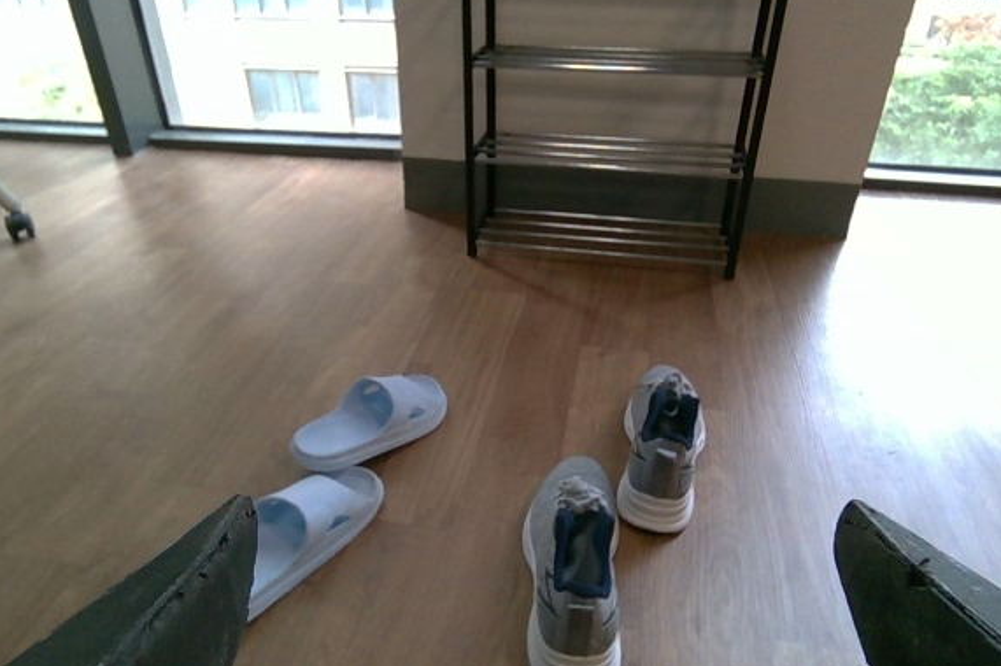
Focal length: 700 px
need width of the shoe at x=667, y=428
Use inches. 3 in
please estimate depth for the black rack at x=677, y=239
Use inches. 56 in
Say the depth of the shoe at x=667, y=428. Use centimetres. 73 cm
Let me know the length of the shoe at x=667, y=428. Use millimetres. 180 mm
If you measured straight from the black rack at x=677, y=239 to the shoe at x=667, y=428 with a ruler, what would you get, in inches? 31 in
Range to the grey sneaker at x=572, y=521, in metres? 0.58 m
